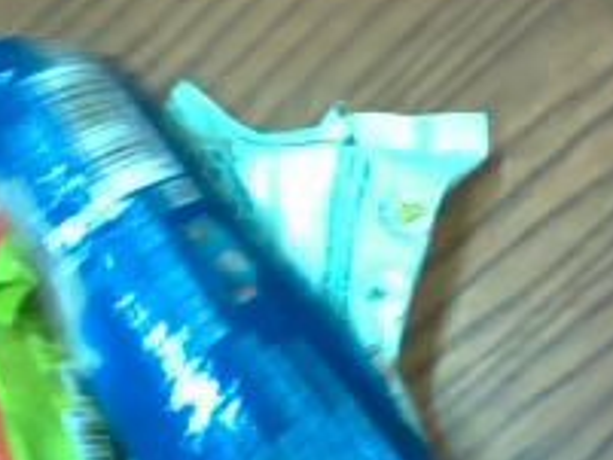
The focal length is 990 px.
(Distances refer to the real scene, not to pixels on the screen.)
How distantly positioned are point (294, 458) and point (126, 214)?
0.06m

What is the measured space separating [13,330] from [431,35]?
5.41 inches

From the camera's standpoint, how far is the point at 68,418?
0.22 m

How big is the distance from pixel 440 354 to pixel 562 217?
45 mm

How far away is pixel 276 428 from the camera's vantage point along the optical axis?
192 mm

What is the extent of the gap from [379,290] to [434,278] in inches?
1.61

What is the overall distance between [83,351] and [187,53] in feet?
0.37

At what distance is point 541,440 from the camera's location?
244 millimetres

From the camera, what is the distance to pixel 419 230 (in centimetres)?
22.5

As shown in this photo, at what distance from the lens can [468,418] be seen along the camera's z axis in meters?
0.25

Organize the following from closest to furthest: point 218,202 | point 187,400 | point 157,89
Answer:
point 187,400
point 218,202
point 157,89

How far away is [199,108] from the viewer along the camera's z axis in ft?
0.88

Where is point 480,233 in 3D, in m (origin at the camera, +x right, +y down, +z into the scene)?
(0.042, 0.001, 0.260)

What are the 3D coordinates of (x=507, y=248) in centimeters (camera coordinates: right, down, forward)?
(4.9, 0.5, 25.8)

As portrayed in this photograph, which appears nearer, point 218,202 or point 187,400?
point 187,400

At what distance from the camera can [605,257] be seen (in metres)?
0.25

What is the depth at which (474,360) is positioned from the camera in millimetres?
252

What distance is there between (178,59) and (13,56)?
0.233 ft

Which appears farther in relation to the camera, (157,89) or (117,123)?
(157,89)

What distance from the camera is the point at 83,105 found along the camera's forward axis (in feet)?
0.72

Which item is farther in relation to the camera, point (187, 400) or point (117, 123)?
point (117, 123)

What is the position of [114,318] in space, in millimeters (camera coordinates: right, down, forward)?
(-40, 18, 202)

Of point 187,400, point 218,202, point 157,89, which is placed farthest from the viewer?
point 157,89
